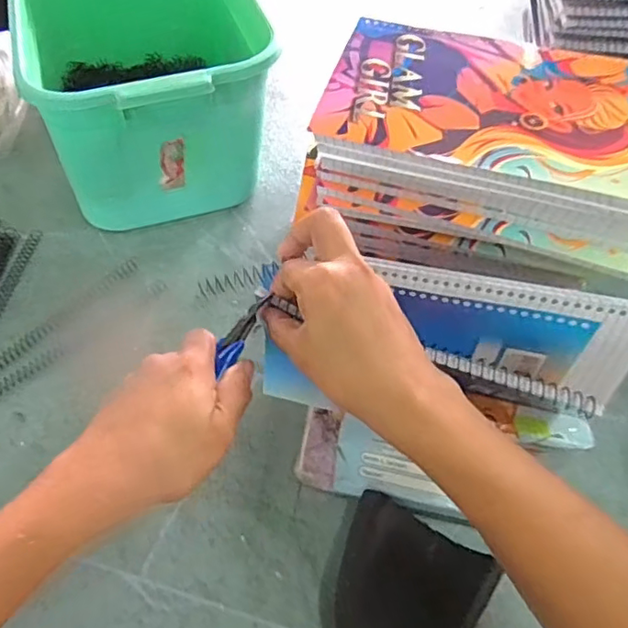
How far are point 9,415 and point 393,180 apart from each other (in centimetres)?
37.4

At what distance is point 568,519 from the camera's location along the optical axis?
0.943 ft

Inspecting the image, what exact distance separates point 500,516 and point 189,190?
0.428 metres

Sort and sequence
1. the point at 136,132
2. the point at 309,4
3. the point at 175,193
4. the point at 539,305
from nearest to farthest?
the point at 539,305 < the point at 136,132 < the point at 175,193 < the point at 309,4

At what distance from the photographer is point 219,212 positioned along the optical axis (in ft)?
2.050

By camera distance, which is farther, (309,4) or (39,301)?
(309,4)

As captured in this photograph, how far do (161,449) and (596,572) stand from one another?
20.2 cm

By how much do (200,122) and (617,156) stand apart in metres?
0.331

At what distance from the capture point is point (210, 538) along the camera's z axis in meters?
0.441

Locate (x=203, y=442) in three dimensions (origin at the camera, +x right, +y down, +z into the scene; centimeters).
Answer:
(-5.6, 6.3, 28.3)

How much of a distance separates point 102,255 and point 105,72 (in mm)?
316

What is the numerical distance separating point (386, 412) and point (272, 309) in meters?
0.097

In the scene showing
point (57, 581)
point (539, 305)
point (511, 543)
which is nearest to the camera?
point (511, 543)

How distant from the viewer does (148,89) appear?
0.451 metres

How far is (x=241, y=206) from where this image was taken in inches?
25.03

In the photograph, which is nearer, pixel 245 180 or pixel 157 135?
pixel 157 135

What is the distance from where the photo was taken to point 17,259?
56.7cm

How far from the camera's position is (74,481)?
0.846 ft

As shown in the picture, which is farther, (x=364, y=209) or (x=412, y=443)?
(x=364, y=209)

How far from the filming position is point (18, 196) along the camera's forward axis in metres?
0.618

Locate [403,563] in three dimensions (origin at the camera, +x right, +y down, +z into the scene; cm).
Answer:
(5.8, 17.1, 42.3)

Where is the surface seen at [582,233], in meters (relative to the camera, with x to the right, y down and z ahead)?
(0.160, -0.051, 0.372)

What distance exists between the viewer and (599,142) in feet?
1.227
